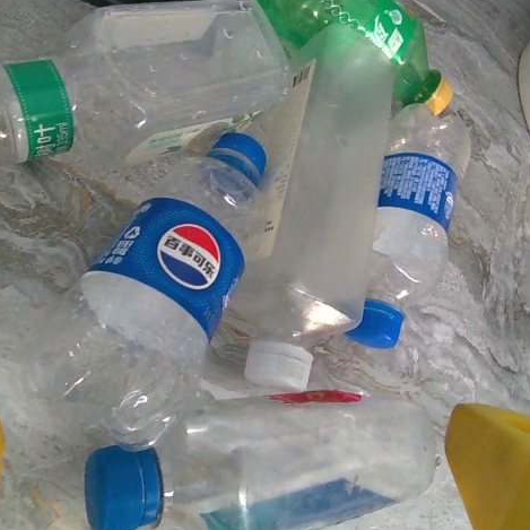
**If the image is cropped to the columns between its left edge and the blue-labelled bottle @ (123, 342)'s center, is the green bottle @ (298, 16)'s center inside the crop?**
no

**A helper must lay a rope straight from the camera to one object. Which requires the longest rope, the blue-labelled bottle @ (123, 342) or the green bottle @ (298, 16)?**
the green bottle

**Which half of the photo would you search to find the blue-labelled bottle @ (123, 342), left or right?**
left

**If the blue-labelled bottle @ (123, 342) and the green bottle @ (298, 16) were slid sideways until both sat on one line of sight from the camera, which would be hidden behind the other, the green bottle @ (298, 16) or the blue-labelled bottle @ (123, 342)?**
the green bottle

